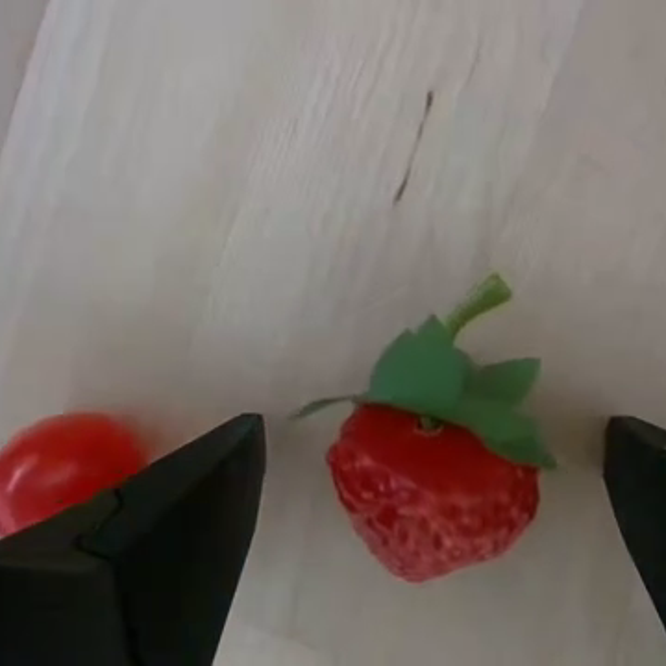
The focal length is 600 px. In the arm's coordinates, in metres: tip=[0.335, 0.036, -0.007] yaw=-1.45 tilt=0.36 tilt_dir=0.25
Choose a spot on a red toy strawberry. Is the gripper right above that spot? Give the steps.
Red toy strawberry: pixel (428, 491)
Where the gripper would land: (419, 443)
Error right in the image ≈ 0.001 m
Error up in the image ≈ -0.004 m
Image right, in the arm's axes = (cos(yaw), sin(yaw)) = (cos(-1.45), sin(-1.45)) = (0.121, -0.993)
Image up, in the arm's axes = (-sin(yaw), cos(yaw)) = (0.993, 0.121)
Move = error right * image right + error up * image up = 0.001 * (0.121, -0.993) + (-0.004) * (0.993, 0.121) = (-0.004, -0.001) m
New position = tip + move = (0.335, 0.036) + (-0.004, -0.001) = (0.331, 0.035) m
Length of the move = sqrt((-0.004)^2 + (-0.001)^2) = 0.004 m
Lined up (within 0.02 m)? 0.004 < 0.02, so yes
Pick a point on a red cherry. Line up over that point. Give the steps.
Red cherry: pixel (60, 468)
Where the gripper would land: (419, 443)
Error right in the image ≈ -0.057 m
Error up in the image ≈ -0.001 m
Image right, in the arm's axes = (cos(yaw), sin(yaw)) = (cos(-1.45), sin(-1.45)) = (0.121, -0.993)
Image up, in the arm's axes = (-sin(yaw), cos(yaw)) = (0.993, 0.121)
Move = error right * image right + error up * image up = -0.057 * (0.121, -0.993) + (-0.001) * (0.993, 0.121) = (-0.008, 0.056) m
New position = tip + move = (0.335, 0.036) + (-0.008, 0.056) = (0.327, 0.092) m
Length of the move = sqrt((-0.008)^2 + 0.056^2) = 0.057 m
Lined up before the move (within 0.02 m)? 0.057 >= 0.02, so no
